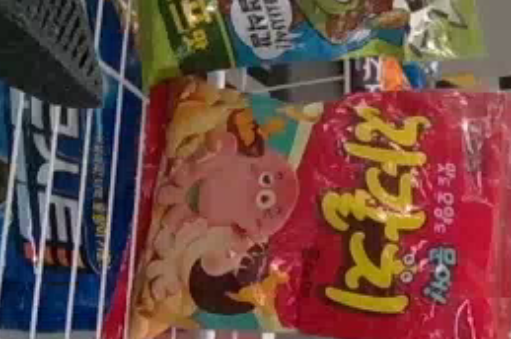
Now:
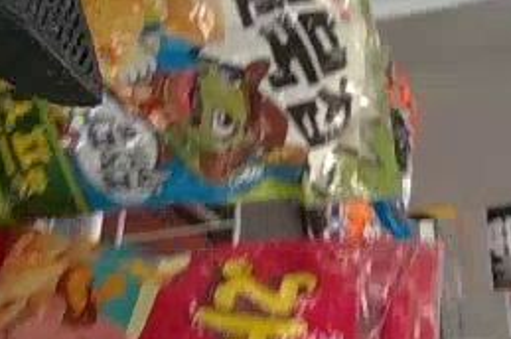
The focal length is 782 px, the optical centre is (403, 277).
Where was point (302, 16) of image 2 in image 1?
out of view
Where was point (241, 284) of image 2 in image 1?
[375, 123]
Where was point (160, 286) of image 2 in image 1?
[312, 125]
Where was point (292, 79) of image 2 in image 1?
out of view
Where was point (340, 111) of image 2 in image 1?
out of view
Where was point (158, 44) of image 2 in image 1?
out of view
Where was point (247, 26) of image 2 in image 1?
out of view
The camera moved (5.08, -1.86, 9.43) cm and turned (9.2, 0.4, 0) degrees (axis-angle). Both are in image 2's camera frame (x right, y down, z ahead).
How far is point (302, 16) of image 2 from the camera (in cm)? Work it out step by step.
Same point in image 1: out of view, so can't triangulate
Depth ~ 41.7 cm
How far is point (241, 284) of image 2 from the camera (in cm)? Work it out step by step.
Same point in image 1: (375, 123)
Lens distortion: small
Without the rotation = (375, 123) rotated by (-9.2, -0.4, 0) degrees = (370, 250)
Shift in x = 370 - 241 = 129 px
Pixels from centre = 370 - 403 = -33 px
Depth = (focal length * move right - pixels from centre * move ahead) / shift = (782 * 5.08 - (-33) * 9.43) / 129 = (3972.56 - (-311.19)) / 129 = 4283.75 / 129 = 33.2 cm
